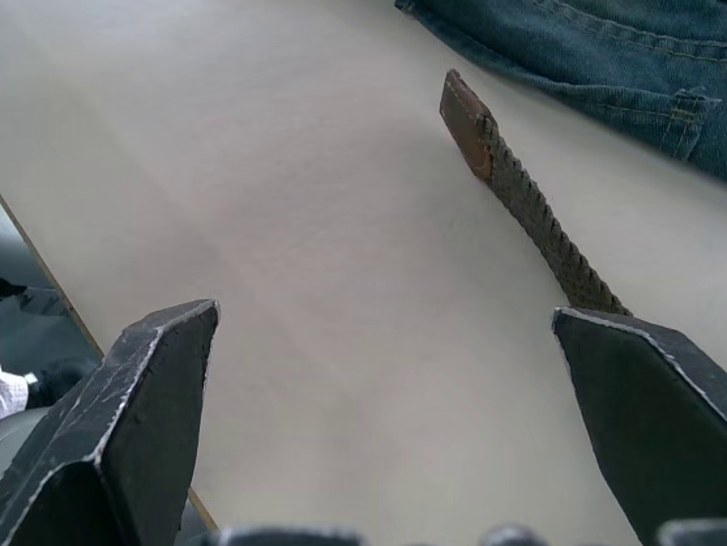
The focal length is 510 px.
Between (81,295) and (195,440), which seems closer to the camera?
(195,440)

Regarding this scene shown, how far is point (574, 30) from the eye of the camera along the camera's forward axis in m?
0.23

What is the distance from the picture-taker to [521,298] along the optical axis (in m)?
0.19

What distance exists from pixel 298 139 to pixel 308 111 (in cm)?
1.7

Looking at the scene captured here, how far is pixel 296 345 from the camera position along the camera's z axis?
180 millimetres

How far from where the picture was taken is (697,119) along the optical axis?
0.21 metres

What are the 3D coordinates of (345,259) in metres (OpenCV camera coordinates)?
(-0.007, -0.005, 0.196)

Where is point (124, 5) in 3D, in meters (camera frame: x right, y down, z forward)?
(-0.130, -0.145, 0.269)

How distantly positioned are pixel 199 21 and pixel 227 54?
32 millimetres

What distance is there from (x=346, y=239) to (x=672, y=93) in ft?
0.51

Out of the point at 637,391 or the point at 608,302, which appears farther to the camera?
the point at 608,302

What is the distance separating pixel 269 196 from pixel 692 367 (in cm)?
16.9

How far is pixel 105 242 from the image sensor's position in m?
0.20

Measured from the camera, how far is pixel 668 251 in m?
0.19

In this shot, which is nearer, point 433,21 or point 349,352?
point 349,352

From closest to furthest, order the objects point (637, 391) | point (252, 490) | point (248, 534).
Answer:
point (248, 534) < point (637, 391) < point (252, 490)

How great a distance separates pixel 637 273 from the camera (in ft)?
0.62

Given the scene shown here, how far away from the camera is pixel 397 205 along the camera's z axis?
0.21m

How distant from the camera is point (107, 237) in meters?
0.20

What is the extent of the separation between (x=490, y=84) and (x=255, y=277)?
5.54 inches

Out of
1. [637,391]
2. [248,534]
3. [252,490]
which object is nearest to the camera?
[248,534]

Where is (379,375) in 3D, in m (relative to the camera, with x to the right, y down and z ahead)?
(0.005, 0.035, 0.175)

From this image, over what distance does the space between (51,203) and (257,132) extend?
0.301ft
